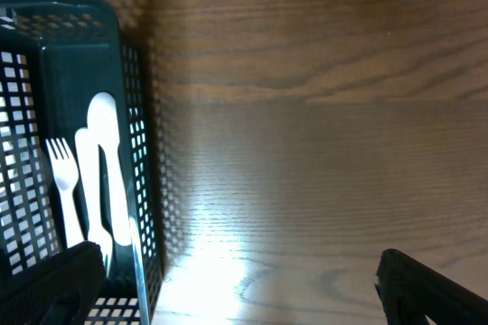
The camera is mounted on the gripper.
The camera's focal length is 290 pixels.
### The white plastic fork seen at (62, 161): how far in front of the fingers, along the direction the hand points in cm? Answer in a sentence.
That'd be 19.3 cm.

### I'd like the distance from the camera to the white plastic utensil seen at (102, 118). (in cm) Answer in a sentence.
The depth is 28.3 cm.

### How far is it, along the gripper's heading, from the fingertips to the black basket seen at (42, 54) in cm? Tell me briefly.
22.0 cm from the fingertips.

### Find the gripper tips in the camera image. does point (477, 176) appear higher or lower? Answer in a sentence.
Point (477, 176) is higher in the camera image.

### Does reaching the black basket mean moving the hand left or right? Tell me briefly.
Should be left.

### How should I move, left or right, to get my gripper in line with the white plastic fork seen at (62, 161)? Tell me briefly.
Left.

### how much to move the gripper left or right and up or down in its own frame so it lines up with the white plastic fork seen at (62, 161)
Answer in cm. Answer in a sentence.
Move the gripper 17.7 cm to the left and 5.0 cm down.

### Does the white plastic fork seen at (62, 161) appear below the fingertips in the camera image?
No.

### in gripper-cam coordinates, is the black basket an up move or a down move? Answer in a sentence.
Go up.

